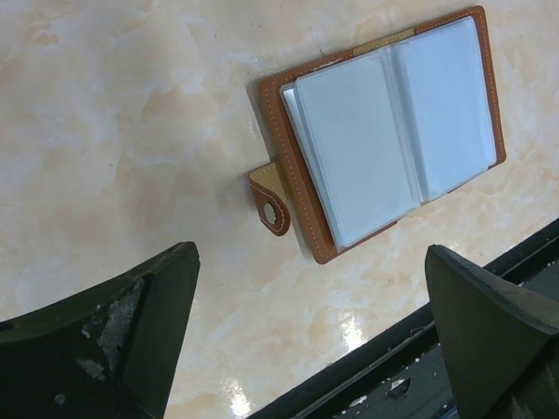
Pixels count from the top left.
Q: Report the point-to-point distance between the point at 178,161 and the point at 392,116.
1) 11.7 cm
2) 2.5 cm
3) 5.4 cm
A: 1)
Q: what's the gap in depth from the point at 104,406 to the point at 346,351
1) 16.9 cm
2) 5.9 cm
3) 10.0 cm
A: 1)
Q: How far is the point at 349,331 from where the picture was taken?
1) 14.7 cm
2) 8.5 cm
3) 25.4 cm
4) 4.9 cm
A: 3)
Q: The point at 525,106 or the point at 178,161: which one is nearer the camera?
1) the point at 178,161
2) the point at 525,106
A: 1)
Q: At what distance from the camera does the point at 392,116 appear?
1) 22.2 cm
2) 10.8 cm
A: 1)
